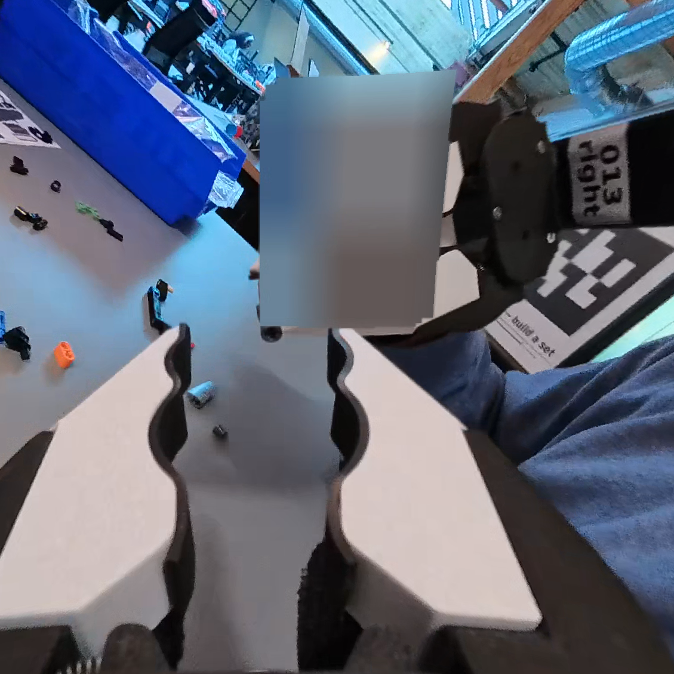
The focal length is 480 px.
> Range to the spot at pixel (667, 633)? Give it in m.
0.209 m
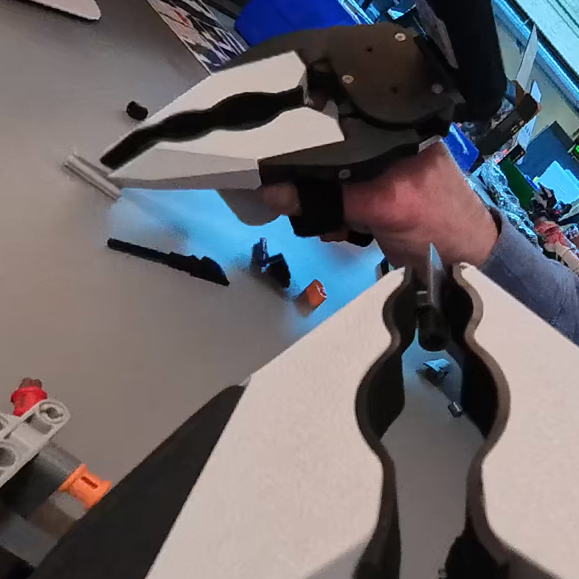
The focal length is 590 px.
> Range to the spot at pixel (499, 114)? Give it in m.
1.896 m
